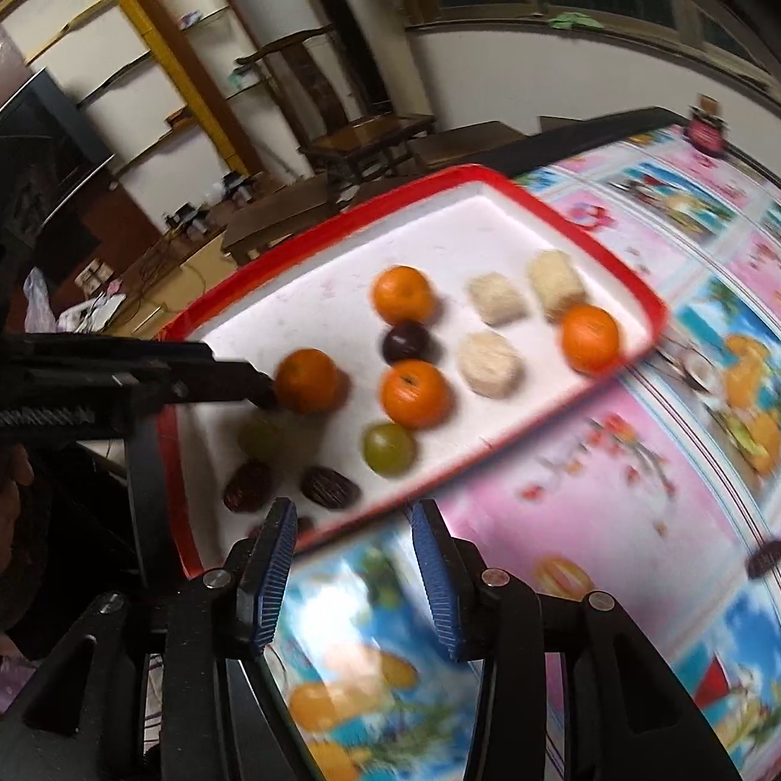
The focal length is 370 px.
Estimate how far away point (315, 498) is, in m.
0.181
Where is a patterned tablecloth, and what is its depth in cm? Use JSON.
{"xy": [641, 511], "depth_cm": 13.2}
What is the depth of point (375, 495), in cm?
18.1
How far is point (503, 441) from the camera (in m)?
0.151
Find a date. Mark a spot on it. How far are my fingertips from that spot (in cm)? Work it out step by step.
Where the fingertips would meet: pixel (353, 514), depth ≈ 12.9 cm
Date: pixel (330, 487), depth ≈ 17.8 cm
Ahead = object depth − fingertip depth = 17.8 − 12.9 = 4.9 cm
Right of the fingertips ≈ -1.1 cm
Down from the fingertips ≈ 0.0 cm
Total distance = √(ahead² + right² + down²) = √(4.9² + (-1.1)² + 0.0²) = 5.0 cm
